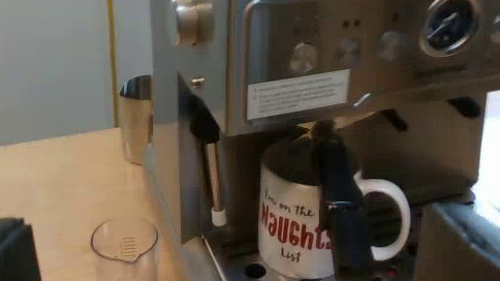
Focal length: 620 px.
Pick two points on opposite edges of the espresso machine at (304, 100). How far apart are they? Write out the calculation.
Real span ≈ 29.4 cm
Edge pixels: (153, 100), (485, 100)
Span in the image = 485 − 153 = 332 px
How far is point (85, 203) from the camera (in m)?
0.697
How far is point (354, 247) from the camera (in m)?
0.353
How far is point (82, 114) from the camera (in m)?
1.305
